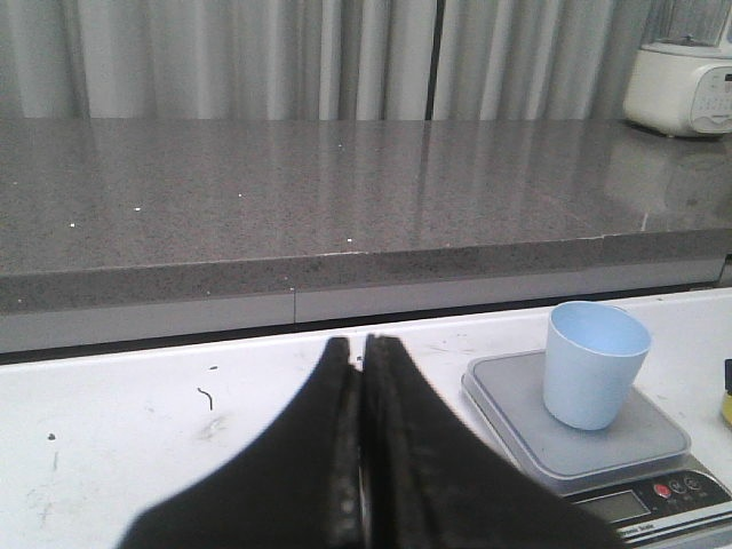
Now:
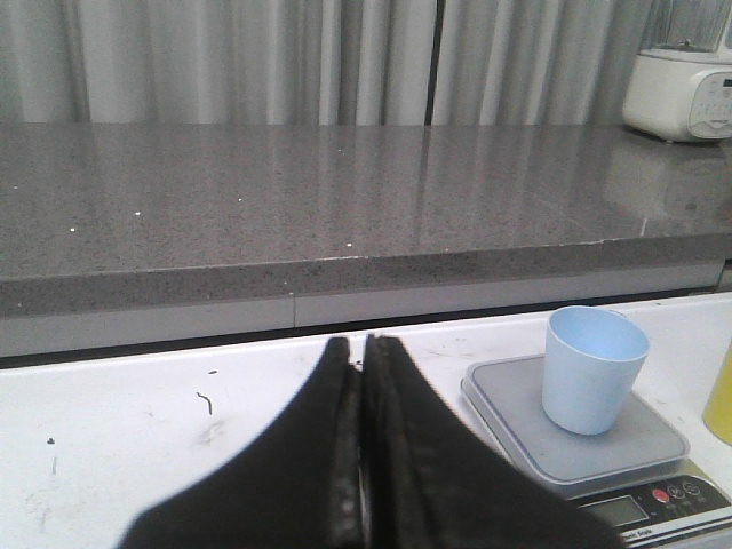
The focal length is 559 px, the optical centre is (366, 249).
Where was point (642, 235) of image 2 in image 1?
[643, 230]
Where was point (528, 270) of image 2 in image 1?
[529, 265]
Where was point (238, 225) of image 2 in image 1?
[238, 221]
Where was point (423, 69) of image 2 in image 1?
[424, 64]
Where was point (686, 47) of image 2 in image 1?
[688, 41]
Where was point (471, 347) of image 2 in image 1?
[472, 342]
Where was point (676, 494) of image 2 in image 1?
[677, 489]
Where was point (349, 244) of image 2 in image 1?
[349, 239]
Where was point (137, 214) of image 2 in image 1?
[137, 209]
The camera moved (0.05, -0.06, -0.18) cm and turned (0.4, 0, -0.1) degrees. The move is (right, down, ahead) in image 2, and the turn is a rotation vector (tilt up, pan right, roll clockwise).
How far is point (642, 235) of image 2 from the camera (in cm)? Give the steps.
Match in image 1: (643, 230)
Lens distortion: small
Without the rotation = (643, 230) rotated by (-0.4, 0, 0.1) degrees = (643, 234)
Shift in x = 643 - 642 = 1 px, too small to triangulate
Estimated depth: about 70.5 cm
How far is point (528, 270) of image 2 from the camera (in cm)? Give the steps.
Match in image 1: (529, 265)
Lens distortion: small
Without the rotation = (529, 265) rotated by (-0.4, 0, 0.1) degrees = (529, 269)
Shift in x = 529 - 528 = 1 px, too small to triangulate
Estimated depth: about 67.0 cm
